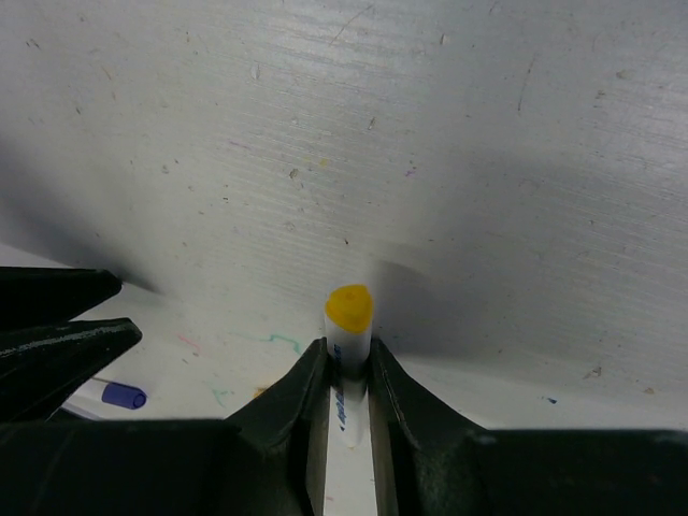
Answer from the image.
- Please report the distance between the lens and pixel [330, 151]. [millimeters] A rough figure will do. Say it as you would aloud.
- One hundred three millimetres
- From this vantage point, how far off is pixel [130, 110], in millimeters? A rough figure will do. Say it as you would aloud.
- One hundred seventeen millimetres
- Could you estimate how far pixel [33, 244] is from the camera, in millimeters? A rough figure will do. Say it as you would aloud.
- One hundred ninety-three millimetres
